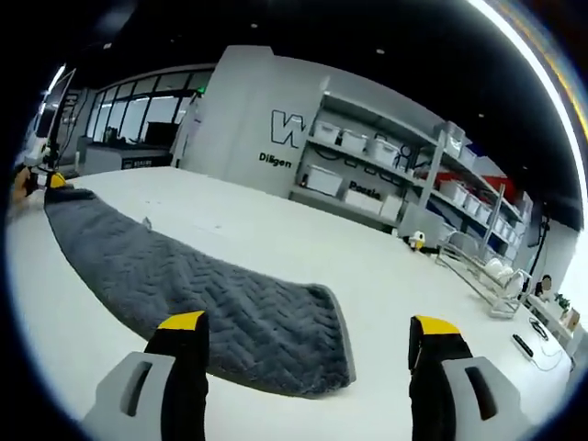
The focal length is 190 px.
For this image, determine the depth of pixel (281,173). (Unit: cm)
roughly 255.4 cm

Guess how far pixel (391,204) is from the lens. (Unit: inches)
roughly 86.9 in

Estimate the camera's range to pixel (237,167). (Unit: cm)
roughly 249.6 cm

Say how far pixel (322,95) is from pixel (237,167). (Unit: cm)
roughly 149.6 cm

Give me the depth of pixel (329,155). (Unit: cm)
roughly 245.2 cm

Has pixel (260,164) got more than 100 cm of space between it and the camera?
yes

